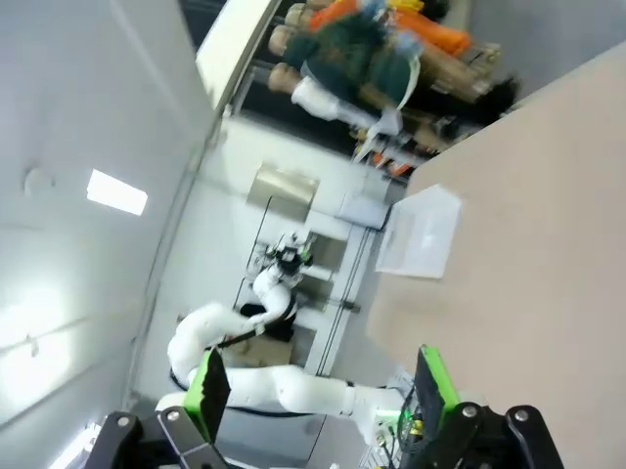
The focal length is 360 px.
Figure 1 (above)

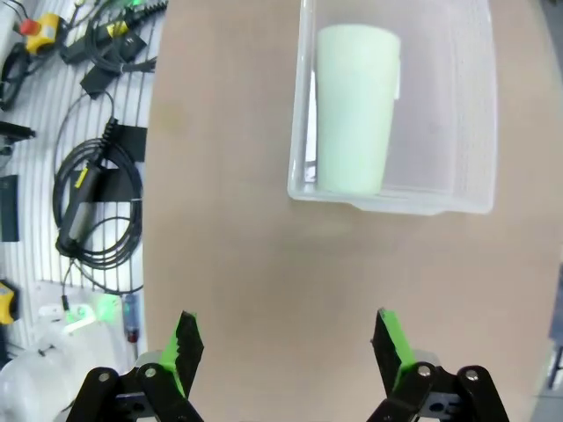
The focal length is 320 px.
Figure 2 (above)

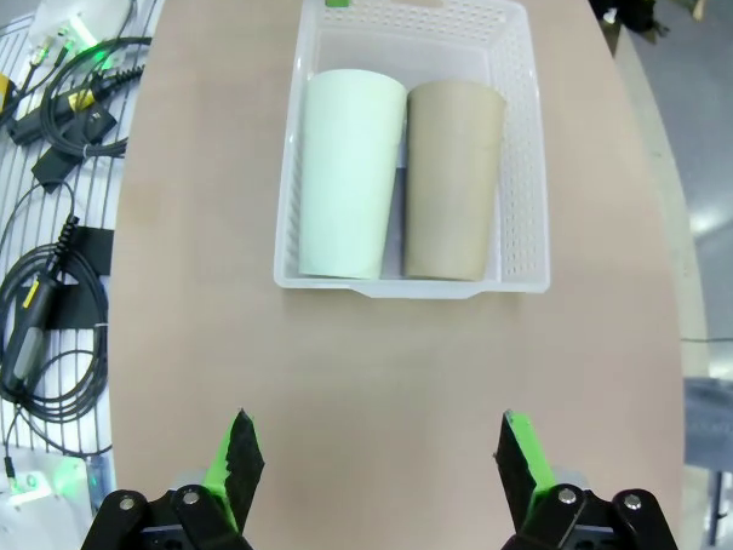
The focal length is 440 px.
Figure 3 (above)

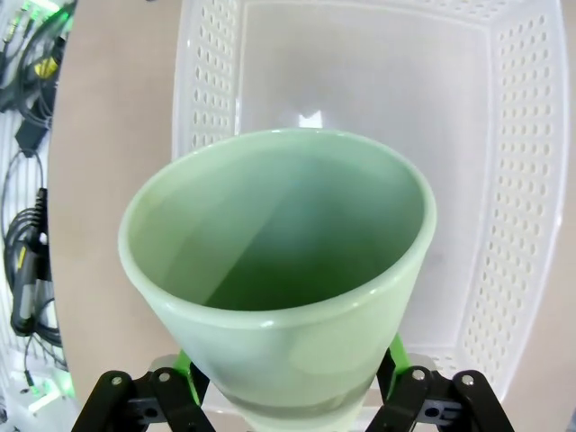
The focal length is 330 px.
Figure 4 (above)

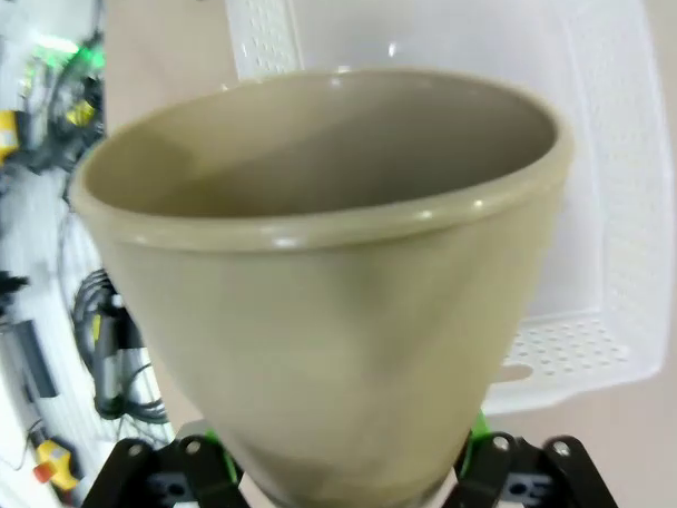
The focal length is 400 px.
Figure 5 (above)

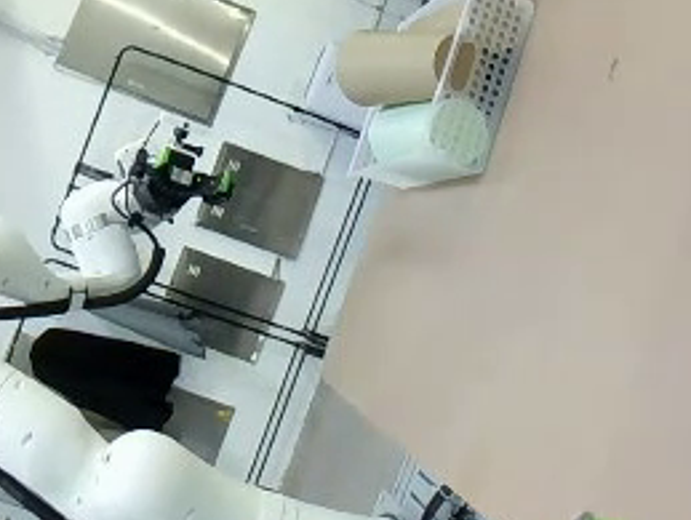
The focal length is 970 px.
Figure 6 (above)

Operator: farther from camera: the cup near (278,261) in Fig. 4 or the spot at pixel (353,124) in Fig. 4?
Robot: the spot at pixel (353,124) in Fig. 4
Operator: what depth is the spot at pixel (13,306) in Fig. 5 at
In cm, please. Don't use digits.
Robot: fifty-nine centimetres
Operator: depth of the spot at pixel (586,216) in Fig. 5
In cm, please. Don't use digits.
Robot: twenty-four centimetres
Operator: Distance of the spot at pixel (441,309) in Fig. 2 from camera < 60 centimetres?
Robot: yes
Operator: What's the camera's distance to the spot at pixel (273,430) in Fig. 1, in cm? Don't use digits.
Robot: three hundred eighty-two centimetres
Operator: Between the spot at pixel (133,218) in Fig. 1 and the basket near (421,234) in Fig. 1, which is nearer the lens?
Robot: the basket near (421,234) in Fig. 1
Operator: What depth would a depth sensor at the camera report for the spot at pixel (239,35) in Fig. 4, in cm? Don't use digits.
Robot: twenty-three centimetres
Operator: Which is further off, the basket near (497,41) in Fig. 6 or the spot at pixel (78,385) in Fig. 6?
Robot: the spot at pixel (78,385) in Fig. 6
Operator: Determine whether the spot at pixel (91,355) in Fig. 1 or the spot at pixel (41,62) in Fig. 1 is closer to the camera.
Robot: the spot at pixel (41,62) in Fig. 1
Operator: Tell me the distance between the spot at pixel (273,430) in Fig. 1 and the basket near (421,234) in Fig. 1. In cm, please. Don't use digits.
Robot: three hundred seventy-four centimetres
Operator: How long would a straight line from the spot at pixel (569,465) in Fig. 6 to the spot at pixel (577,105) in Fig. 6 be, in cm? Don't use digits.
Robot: thirty-two centimetres
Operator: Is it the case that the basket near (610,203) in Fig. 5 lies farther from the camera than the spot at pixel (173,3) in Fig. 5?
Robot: no
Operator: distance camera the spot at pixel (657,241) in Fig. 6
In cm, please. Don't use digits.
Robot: fifty-nine centimetres
